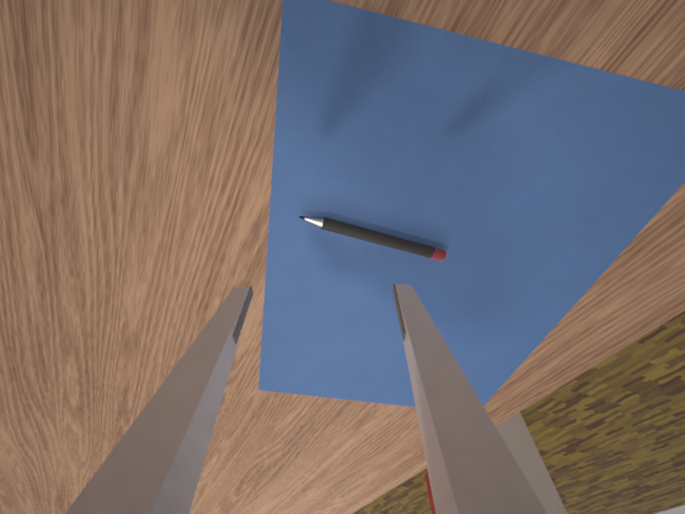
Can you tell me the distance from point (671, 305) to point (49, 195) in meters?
0.556

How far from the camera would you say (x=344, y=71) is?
184mm

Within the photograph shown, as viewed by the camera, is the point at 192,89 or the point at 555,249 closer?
the point at 192,89

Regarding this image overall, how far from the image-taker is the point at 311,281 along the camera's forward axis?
0.923 feet

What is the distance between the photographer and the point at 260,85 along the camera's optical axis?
0.189 m

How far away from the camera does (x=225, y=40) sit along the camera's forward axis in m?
0.176

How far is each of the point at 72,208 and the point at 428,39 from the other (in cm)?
28.2

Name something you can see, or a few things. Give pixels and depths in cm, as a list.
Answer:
- pen (377, 237): 24.3 cm

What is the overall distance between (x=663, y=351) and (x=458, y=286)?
2051mm

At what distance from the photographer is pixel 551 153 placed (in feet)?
0.697

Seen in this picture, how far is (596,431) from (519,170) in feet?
8.999

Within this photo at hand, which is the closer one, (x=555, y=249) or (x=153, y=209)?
(x=153, y=209)

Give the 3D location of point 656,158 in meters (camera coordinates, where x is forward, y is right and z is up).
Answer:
(0.214, 0.220, 0.069)

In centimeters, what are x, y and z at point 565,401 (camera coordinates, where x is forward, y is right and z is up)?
(184.6, 134.8, -87.1)

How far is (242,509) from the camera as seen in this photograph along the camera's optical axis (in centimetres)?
66.7

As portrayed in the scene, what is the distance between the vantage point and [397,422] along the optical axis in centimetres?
43.7

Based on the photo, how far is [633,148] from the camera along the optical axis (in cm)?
21.0

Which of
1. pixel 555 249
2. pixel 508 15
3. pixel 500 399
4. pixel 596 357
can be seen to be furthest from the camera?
pixel 500 399
